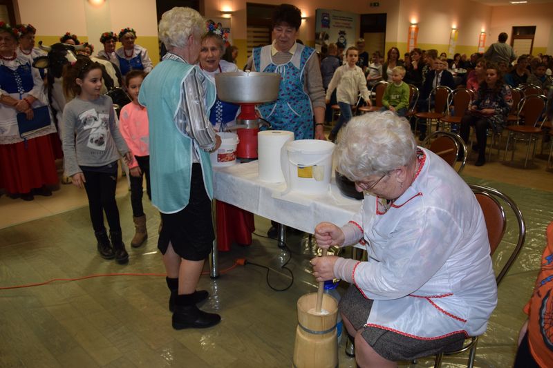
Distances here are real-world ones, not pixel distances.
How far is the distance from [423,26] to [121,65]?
1194cm

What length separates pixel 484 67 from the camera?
567 cm

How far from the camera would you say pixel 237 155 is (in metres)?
2.30

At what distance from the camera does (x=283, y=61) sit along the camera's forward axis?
2.59m

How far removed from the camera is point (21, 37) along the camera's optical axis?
4195 millimetres

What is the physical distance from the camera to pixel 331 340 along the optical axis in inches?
56.5

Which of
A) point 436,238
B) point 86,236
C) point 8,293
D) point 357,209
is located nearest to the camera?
point 436,238

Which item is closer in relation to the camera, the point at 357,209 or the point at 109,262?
the point at 357,209

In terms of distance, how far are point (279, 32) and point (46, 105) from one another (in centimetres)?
264

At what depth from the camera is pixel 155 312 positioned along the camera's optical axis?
2.15 m

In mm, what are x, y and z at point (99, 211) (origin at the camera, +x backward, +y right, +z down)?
(-2648, -1141, 179)

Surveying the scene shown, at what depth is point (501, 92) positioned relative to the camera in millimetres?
5070

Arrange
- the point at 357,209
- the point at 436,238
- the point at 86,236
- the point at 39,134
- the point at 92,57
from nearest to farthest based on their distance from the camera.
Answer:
the point at 436,238 → the point at 357,209 → the point at 86,236 → the point at 39,134 → the point at 92,57

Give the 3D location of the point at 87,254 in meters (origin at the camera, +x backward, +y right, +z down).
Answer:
(-2.78, -1.28, 0.48)

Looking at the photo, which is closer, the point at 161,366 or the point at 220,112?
the point at 161,366

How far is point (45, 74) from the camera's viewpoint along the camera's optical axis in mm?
4219

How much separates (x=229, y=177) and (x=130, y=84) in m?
1.14

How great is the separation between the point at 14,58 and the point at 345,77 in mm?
4010

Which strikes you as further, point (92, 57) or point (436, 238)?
point (92, 57)

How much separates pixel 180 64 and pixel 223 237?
1333 millimetres

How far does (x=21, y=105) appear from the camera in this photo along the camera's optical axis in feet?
12.0

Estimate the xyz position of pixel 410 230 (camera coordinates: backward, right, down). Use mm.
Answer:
(-1104, 360, 125)

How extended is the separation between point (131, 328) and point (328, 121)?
6413 millimetres
